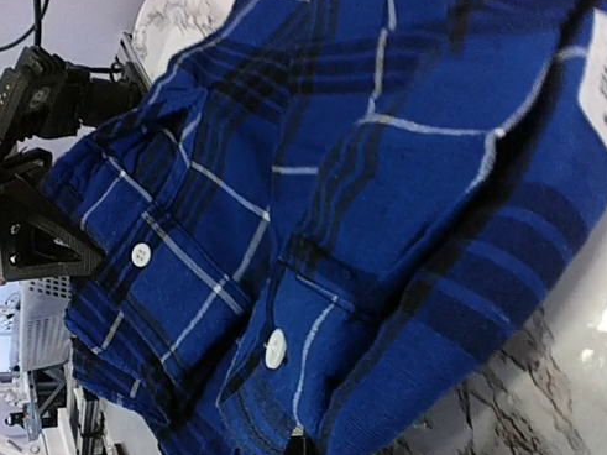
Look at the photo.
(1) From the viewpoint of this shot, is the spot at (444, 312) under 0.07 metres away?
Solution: No.
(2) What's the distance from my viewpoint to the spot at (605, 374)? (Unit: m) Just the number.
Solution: 0.114
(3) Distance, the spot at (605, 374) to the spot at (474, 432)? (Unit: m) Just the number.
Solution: 0.059
